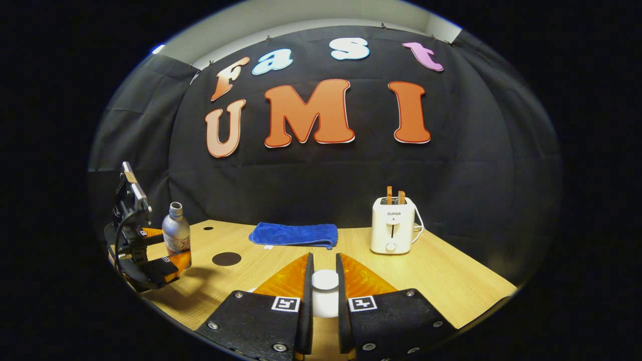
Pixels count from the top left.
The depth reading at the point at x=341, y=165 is 60.4cm.
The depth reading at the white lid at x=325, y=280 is 10.1cm.
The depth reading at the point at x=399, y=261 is 34.5cm.
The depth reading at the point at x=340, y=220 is 64.8cm.
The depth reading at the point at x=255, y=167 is 67.0cm.
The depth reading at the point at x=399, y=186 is 57.4cm.
